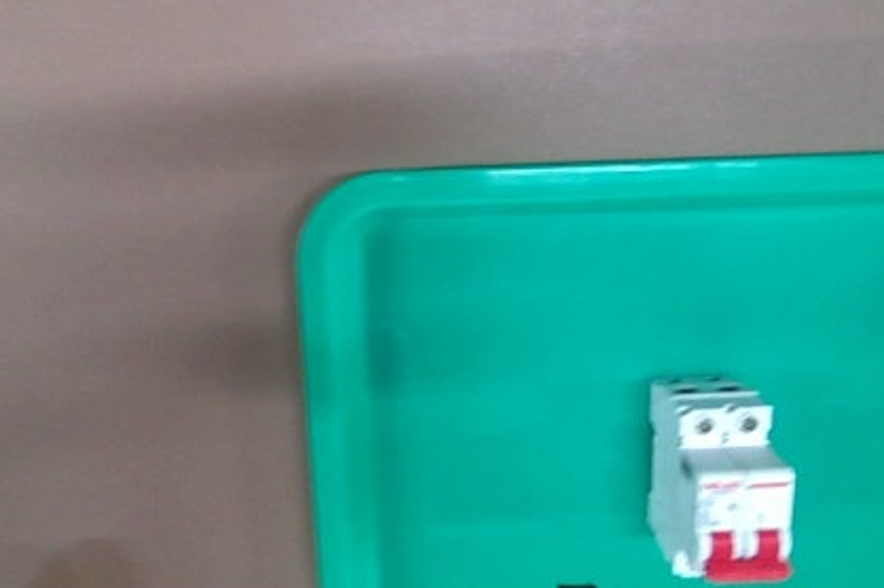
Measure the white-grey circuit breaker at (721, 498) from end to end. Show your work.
Physical span ≈ 8.3 cm
Edge pixels: (721, 381), (721, 582)
Apparent span = 582 − 381 = 201 px
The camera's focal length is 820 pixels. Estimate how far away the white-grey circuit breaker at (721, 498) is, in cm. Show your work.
Distance from the camera = focal length × physical span / apparent span = 820 × 8.3 / 201 = 33.9 cm
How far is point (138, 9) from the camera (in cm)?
33.7
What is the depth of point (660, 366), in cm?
36.7
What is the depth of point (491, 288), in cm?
36.1
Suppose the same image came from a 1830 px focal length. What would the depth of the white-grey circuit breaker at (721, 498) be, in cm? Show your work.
Distance from the camera = focal length × physical span / apparent span = 1830 × 8.3 / 201 = 75.6 cm
